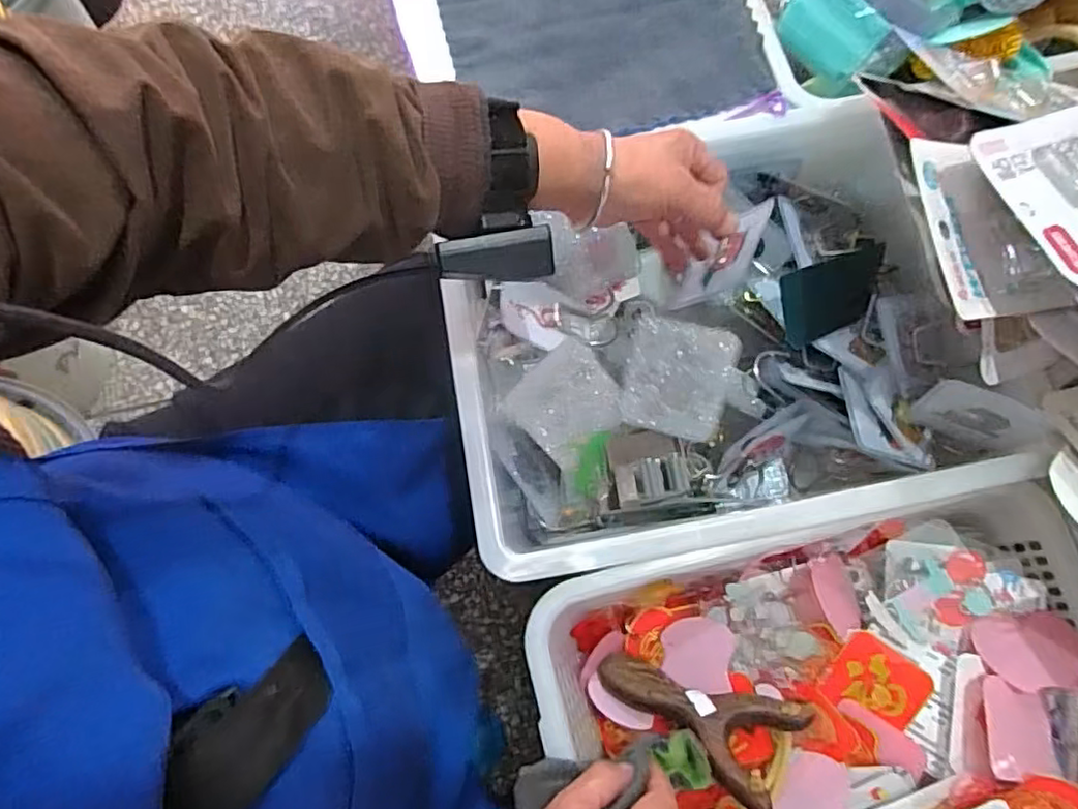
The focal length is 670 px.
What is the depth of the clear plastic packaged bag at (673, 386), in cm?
50.7
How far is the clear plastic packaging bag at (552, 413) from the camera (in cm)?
50.3
